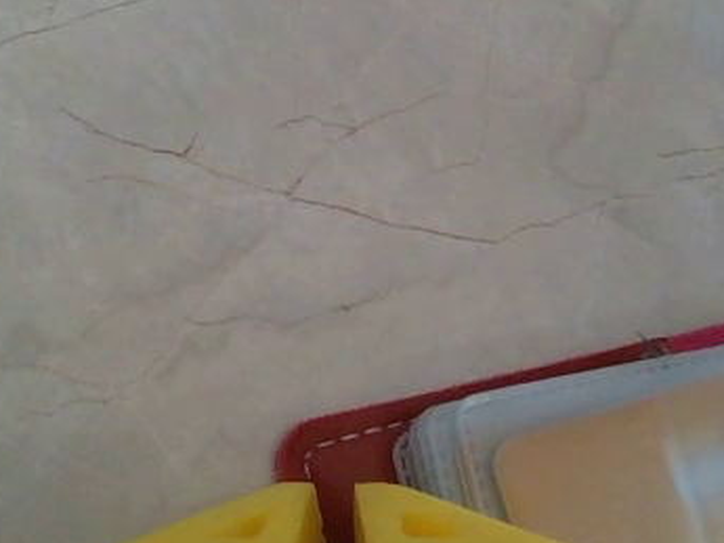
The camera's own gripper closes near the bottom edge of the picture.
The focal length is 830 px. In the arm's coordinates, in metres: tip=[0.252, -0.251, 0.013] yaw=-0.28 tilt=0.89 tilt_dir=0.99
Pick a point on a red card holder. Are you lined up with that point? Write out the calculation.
Red card holder: at (349, 441)
Going straight down, the gripper lands at: (319, 530)
Gap right in the picture ≈ 0.003 m
Gap up in the picture ≈ 0.010 m
Picture right, in the arm's axes = (cos(yaw), sin(yaw)) = (cos(-0.28), sin(-0.28)) = (0.961, -0.276)
Picture up, in the arm's axes = (-sin(yaw), cos(yaw)) = (0.276, 0.961)
Move = gap right * picture right + gap up * picture up = 0.003 * (0.961, -0.276) + 0.010 * (0.276, 0.961) = (0.006, 0.009) m
Goal = tip + move = (0.252, -0.251) + (0.006, 0.009) = (0.258, -0.242) m
Length of the move = sqrt(0.006^2 + 0.009^2) = 0.011 m
Lined up (within 0.02 m)? 0.011 < 0.02, so yes
